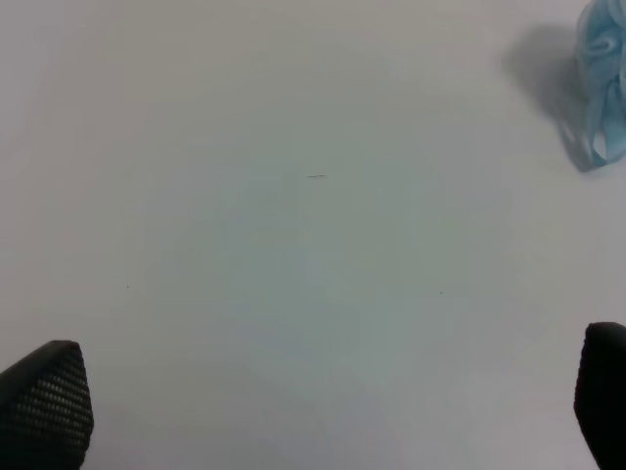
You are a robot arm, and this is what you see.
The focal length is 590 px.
how much further is point (441, 360) than point (586, 364) from the cam
Use centimetres. Roughly is fine. Digits only.
=> 22
i need the depth for point (156, 261)
Use centimetres. Roughly is fine. Digits only.
=> 37
distance from camera to point (137, 385) (centimetres)? Roughly is fine. Digits only.
=> 33
